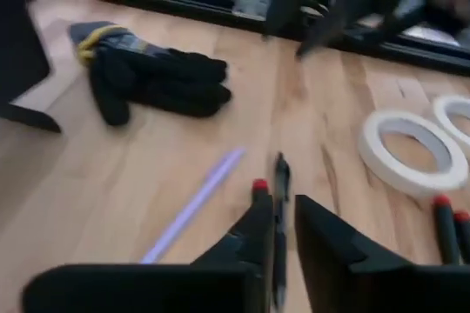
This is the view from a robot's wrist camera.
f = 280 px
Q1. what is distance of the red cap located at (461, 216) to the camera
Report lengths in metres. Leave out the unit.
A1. 0.253

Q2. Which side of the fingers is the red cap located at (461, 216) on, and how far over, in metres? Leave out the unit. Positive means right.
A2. +0.171

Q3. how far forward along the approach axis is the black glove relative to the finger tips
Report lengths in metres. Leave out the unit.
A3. 0.204

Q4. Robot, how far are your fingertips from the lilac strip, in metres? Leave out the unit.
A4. 0.160

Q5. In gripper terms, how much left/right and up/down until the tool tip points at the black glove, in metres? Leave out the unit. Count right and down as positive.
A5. [-0.106, -0.034]

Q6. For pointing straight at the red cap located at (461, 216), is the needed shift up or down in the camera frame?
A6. down

